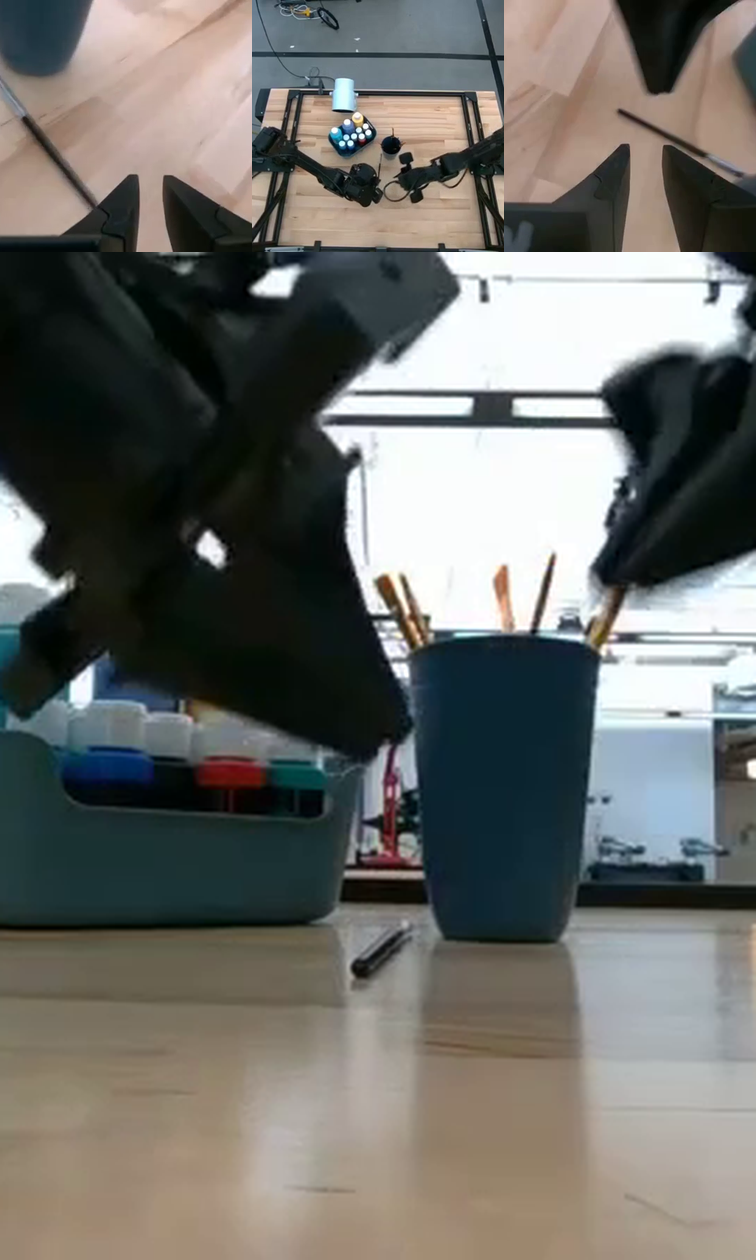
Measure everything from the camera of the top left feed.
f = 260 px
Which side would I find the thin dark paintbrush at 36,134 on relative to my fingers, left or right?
left

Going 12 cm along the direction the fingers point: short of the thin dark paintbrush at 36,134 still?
No

